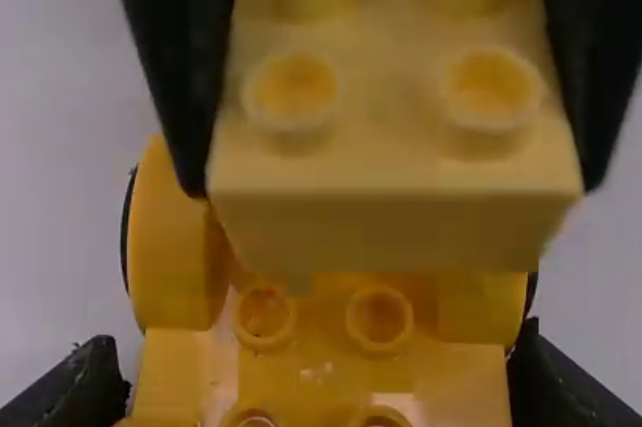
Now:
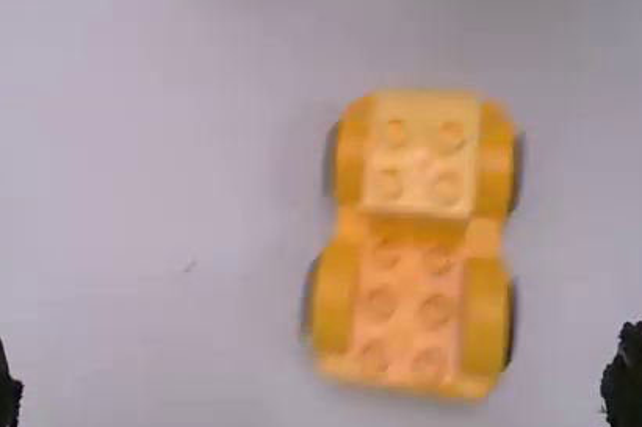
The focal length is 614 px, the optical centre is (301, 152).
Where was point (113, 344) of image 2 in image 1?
out of view
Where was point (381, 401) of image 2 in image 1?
out of view
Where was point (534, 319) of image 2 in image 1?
out of view
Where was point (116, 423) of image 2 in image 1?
out of view
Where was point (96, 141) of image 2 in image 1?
out of view
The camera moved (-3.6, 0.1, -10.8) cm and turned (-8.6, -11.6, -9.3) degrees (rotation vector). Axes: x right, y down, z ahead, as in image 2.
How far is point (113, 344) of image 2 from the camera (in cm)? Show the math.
Same point in image 1: out of view, so can't triangulate
Depth by eye ≈ 21.9 cm
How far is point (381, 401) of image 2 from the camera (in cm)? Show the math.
Same point in image 1: out of view, so can't triangulate
Depth by eye ≈ 19.6 cm
